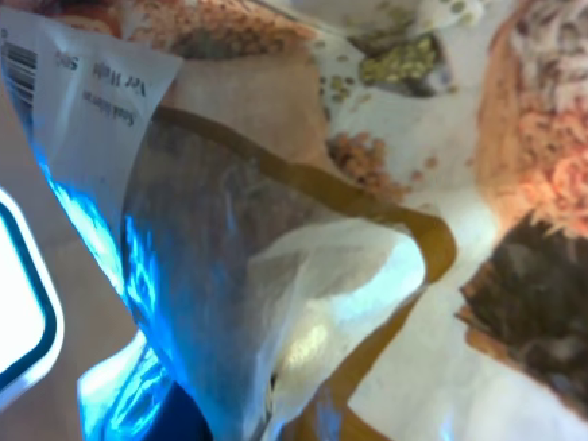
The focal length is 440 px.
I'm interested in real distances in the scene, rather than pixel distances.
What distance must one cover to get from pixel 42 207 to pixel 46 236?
1.6cm

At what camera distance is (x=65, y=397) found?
0.826 ft

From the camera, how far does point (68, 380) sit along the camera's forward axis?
25.0 centimetres

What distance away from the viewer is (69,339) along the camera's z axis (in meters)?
0.244

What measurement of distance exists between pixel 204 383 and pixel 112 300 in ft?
0.645

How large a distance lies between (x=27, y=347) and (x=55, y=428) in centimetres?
12.2

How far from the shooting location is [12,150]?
8.62 inches

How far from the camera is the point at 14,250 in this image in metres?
0.172

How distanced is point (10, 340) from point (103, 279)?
0.077 m

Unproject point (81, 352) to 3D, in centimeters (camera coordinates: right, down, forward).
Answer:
(-12.5, 7.8, 24.7)

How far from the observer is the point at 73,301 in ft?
0.786

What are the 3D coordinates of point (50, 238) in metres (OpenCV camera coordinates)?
(-0.133, 0.010, 0.228)

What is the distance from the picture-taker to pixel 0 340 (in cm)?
15.9

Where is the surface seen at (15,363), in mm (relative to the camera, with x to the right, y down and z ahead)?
(-109, 56, 162)

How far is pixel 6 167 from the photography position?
22.0 cm

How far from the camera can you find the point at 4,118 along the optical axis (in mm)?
217

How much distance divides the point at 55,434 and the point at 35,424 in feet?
0.045

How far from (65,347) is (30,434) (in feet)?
0.213
